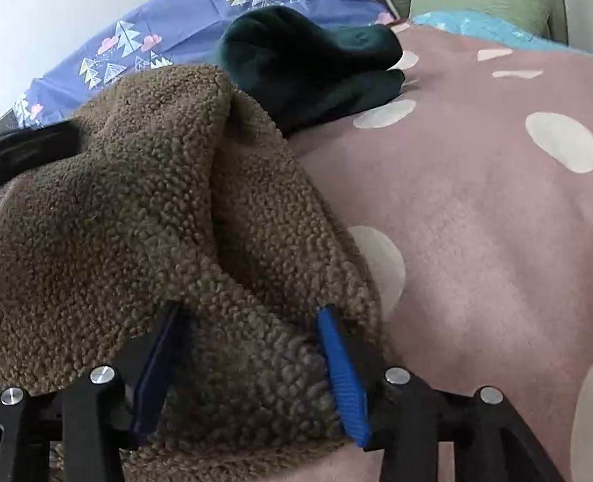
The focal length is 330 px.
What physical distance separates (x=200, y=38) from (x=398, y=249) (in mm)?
1079

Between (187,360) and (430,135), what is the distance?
0.251m

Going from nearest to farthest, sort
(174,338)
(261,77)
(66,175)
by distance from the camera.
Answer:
(174,338)
(66,175)
(261,77)

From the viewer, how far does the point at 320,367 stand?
0.102 m

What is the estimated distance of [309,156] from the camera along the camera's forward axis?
30.0 cm

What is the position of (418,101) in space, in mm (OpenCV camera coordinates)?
(133, -145, 316)

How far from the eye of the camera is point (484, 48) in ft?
1.513

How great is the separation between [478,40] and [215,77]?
23.77 inches

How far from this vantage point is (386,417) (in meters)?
0.069

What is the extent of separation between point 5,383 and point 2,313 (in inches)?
1.18

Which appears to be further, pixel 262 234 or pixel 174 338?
pixel 262 234

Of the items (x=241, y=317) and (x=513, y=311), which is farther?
(x=513, y=311)

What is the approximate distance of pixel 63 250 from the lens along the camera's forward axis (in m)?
0.110

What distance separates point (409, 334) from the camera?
0.523 feet

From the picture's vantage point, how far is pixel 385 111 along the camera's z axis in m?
0.324

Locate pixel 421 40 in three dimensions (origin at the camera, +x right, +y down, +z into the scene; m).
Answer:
(0.271, -0.404, 0.557)

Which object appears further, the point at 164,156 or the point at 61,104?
the point at 61,104

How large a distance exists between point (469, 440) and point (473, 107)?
0.294 meters

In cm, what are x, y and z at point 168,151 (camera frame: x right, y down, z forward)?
(-5.8, -4.1, 14.0)

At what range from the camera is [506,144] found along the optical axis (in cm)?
20.6

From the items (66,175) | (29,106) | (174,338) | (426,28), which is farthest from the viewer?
(29,106)

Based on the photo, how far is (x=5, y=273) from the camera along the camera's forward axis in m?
0.101

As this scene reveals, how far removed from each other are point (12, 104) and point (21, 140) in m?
1.566
